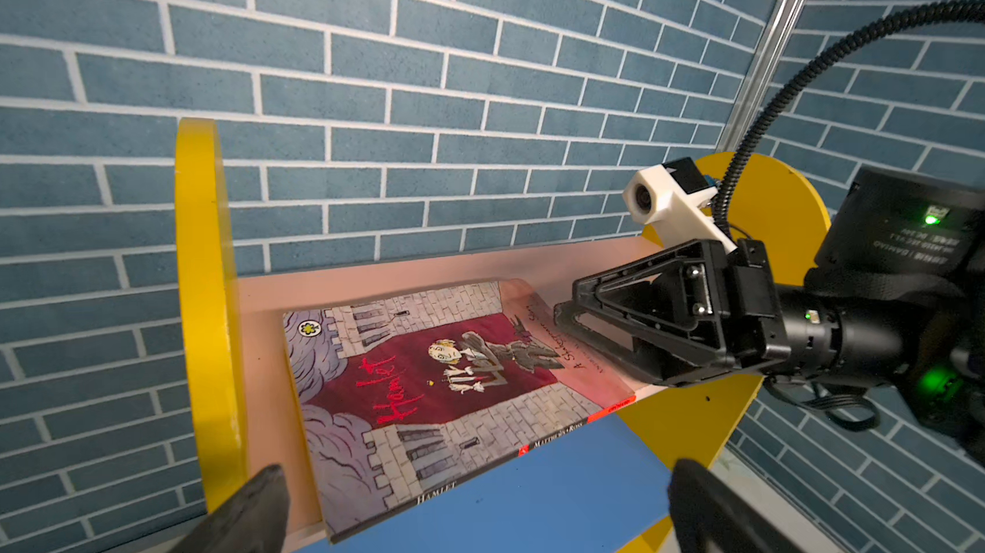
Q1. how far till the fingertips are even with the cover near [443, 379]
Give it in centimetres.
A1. 11.0 centimetres

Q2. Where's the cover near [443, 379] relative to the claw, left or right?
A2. Left

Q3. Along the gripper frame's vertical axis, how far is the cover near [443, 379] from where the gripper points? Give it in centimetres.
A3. Down: 8.1 centimetres

